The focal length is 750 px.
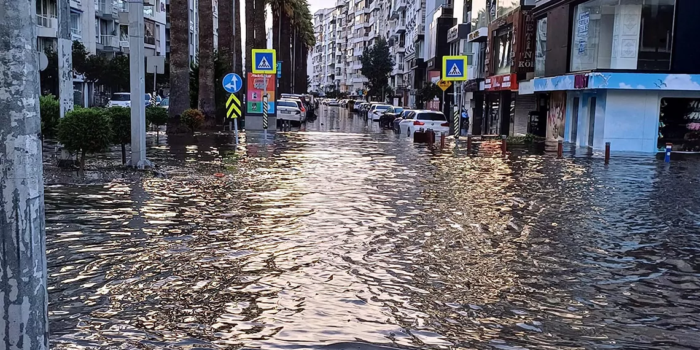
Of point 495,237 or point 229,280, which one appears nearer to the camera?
point 229,280

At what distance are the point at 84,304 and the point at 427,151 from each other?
2136 centimetres

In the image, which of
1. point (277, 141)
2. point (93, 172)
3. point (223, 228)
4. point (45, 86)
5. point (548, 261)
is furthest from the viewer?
point (45, 86)

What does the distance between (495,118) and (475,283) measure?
4133cm

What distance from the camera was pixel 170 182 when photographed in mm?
16062

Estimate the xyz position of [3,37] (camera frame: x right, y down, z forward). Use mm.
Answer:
(-1691, -669, 3650)

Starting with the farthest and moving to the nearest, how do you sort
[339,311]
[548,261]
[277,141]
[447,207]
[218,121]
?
[218,121]
[277,141]
[447,207]
[548,261]
[339,311]

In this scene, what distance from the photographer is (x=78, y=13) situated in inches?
2591

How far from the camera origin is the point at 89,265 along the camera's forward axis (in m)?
8.41

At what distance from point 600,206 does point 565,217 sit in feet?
5.93

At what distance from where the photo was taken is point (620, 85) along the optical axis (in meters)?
29.8

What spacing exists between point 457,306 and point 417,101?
69.1 metres

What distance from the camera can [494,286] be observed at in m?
7.97

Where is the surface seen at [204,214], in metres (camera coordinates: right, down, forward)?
(-2.33, 0.64, 12.01)

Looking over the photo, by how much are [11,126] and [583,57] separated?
32.0 metres

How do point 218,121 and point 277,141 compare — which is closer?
point 277,141

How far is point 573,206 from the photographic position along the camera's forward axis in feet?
46.2

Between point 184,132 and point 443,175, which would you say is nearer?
point 443,175

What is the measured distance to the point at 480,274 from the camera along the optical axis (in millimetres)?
8477

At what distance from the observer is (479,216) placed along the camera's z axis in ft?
41.1

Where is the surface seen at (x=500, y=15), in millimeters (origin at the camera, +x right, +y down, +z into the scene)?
(9122, -9681, 45469)

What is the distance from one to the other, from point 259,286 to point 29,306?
400 cm

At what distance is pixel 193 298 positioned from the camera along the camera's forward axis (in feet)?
23.9
